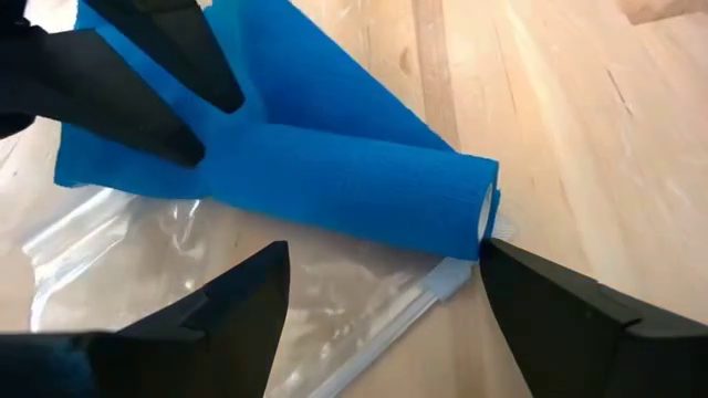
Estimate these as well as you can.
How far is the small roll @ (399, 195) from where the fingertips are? Looks like 2.0 cm.
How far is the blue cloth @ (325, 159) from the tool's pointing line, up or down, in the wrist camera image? Moving 2.6 cm up aligns it.
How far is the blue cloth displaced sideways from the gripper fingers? My estimate is 1.9 cm to the left.
